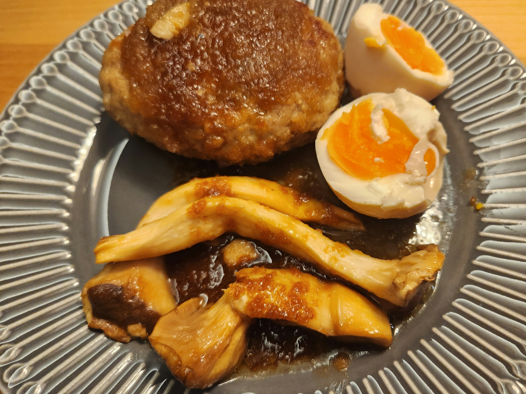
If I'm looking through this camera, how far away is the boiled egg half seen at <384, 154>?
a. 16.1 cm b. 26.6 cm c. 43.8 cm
a
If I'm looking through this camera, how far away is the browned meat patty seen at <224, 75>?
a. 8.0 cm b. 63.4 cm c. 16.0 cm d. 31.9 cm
c
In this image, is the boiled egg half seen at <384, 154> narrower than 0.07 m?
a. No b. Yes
b
